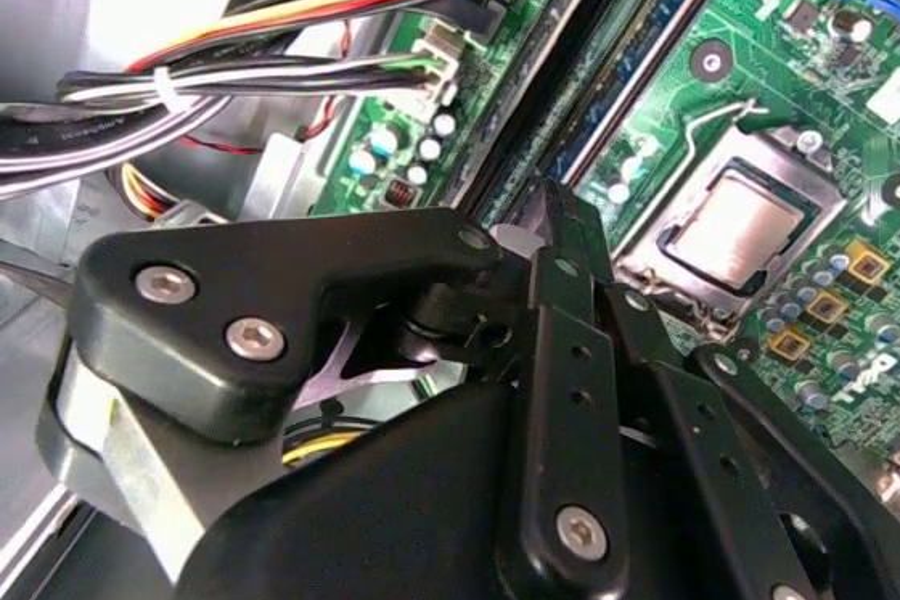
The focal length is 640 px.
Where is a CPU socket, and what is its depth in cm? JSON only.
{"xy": [730, 226], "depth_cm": 19.7}
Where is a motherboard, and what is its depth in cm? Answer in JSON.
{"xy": [788, 113], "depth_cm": 18.5}
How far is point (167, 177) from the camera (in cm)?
21.7
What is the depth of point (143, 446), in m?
0.070
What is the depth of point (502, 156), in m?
0.188
